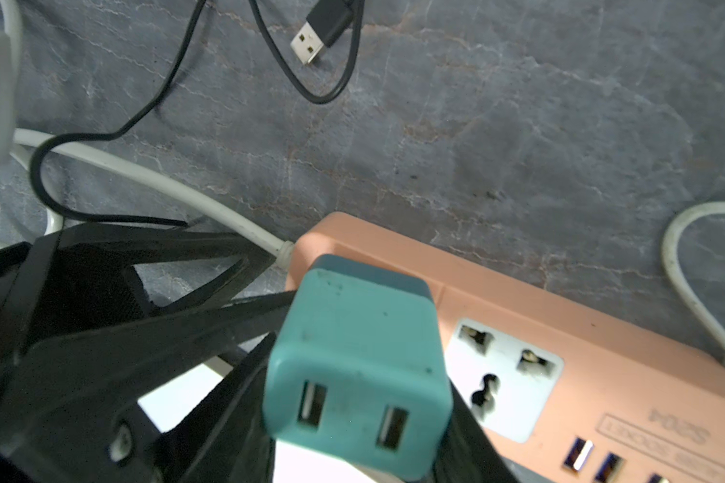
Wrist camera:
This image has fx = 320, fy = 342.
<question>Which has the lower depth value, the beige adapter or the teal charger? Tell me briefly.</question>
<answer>The teal charger, it seems.</answer>
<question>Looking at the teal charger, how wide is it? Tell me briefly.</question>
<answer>I'd estimate 40 millimetres.</answer>
